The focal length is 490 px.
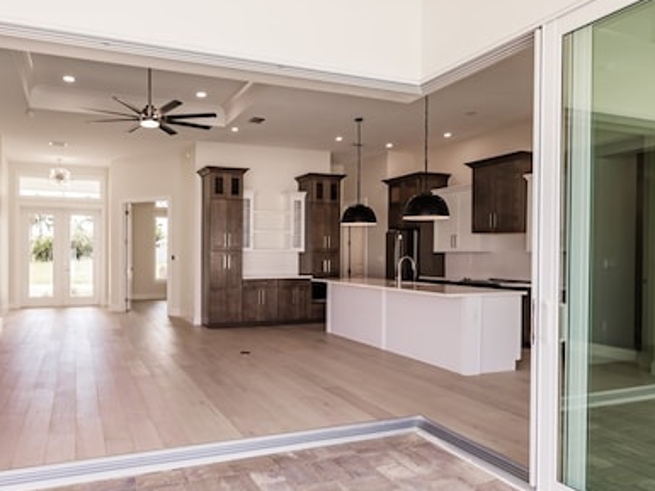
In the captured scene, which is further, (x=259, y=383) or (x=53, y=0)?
(x=259, y=383)

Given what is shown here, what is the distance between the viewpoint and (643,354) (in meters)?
2.70

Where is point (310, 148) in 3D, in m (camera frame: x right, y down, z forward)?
(-0.38, -1.80, 9.35)

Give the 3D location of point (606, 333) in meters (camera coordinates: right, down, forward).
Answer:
(1.42, 0.47, 2.82)

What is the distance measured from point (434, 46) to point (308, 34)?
92 centimetres

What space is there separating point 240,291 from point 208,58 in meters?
5.75

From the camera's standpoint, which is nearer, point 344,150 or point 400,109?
point 400,109

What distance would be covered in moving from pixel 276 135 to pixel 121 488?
635cm

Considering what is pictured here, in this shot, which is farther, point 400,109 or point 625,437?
point 400,109

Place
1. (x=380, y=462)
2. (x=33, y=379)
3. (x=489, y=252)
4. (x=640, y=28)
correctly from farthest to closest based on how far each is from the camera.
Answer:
(x=489, y=252)
(x=33, y=379)
(x=380, y=462)
(x=640, y=28)

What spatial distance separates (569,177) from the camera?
282 cm

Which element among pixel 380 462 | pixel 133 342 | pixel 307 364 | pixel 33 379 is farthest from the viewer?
pixel 133 342

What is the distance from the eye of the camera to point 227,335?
292 inches

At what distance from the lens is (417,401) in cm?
429

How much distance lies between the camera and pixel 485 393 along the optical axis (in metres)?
4.71

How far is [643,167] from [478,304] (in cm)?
303

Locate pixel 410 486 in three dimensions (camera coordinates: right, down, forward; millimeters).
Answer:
(449, 1367, 2855)

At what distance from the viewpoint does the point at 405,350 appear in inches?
244

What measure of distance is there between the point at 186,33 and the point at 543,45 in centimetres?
203

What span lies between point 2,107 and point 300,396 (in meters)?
5.49

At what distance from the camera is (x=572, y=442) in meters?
2.76

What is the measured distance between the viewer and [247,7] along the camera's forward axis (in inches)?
126

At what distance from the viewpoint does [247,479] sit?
9.20ft
